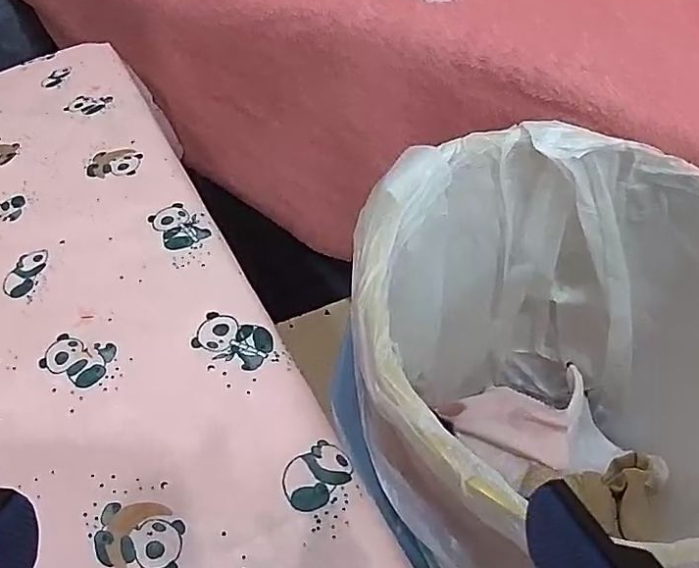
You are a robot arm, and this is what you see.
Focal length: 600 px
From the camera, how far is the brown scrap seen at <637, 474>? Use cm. 33.0
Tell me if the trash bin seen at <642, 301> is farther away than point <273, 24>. No.
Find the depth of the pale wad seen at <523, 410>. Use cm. 39.7
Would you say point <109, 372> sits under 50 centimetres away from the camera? Yes.
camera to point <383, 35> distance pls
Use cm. 38.3
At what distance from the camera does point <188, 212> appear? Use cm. 30.6
